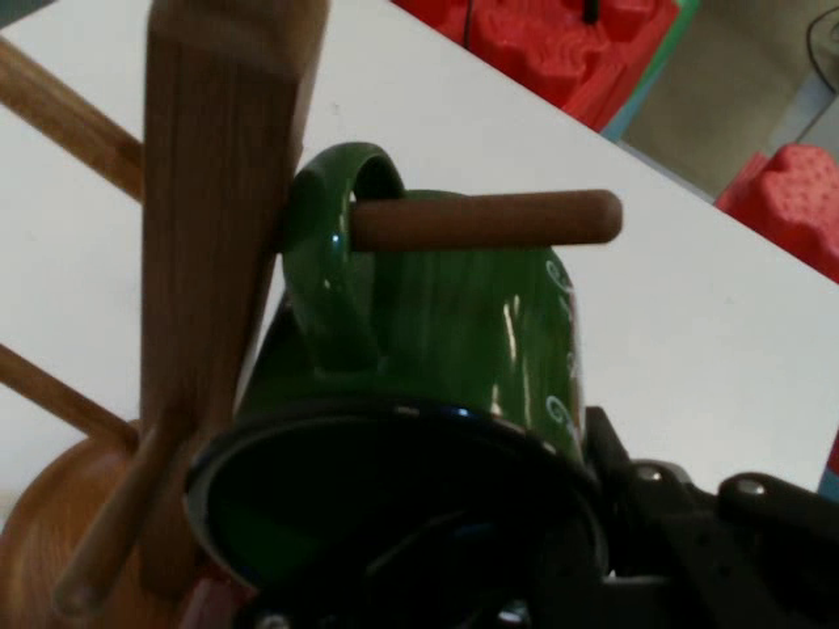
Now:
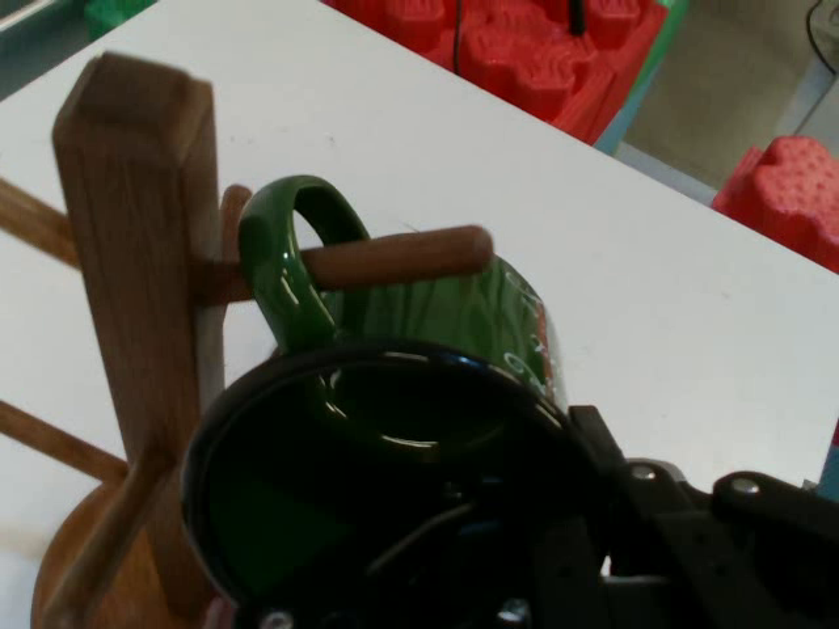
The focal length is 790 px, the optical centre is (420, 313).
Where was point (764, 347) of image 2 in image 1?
[765, 354]
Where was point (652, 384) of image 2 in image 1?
[651, 384]
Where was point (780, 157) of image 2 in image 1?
[787, 164]
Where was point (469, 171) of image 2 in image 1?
[477, 151]
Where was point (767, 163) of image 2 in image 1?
[774, 169]
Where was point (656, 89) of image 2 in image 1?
[655, 89]
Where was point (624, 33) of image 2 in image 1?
[636, 26]
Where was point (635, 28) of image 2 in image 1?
[647, 22]
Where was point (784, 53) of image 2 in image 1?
[784, 63]
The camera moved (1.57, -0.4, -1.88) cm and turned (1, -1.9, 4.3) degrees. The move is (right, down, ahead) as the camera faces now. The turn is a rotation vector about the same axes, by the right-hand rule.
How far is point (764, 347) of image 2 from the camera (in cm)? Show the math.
In image 1: (765, 354)
Lens distortion: small
Without the rotation = (765, 354) rotated by (-1, 1.9, -4.3) degrees = (800, 341)
Disparity in x = 800 - 764 = 36 px
Pixels from centre = 800 - 420 = 380 px
Depth = (focal length * move right - pixels from centre * move ahead) / disparity = (790 * 1.57 - 380 * (-1.88)) / 36 = (1240.3 - (-714.4)) / 36 = 1954.7 / 36 = 54.3 cm
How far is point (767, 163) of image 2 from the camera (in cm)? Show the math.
In image 1: (774, 169)
Lens distortion: small
Without the rotation = (774, 169) rotated by (-1, 1.9, -4.3) degrees = (793, 154)
Disparity in x = 793 - 767 = 26 px
Pixels from centre = 793 - 420 = 373 px
Depth = (focal length * move right - pixels from centre * move ahead) / disparity = (790 * 1.57 - 373 * (-1.88)) / 26 = (1240.3 - (-701.24)) / 26 = 1941.54 / 26 = 74.7 cm
